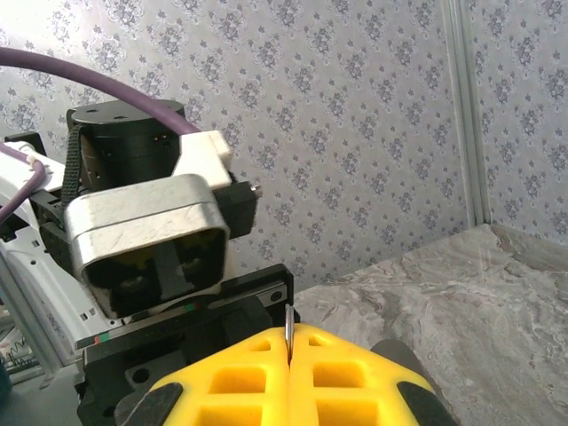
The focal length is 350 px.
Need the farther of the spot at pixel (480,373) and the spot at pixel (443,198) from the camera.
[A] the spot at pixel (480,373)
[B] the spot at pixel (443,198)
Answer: [B]
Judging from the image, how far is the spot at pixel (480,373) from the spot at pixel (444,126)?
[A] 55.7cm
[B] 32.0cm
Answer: [A]
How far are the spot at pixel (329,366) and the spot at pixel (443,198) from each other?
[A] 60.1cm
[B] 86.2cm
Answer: [B]
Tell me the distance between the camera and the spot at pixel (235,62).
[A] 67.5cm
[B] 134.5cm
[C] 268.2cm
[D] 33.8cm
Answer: [A]
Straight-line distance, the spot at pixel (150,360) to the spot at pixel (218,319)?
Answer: 3.0cm
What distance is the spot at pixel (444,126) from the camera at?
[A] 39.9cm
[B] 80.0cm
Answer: [B]
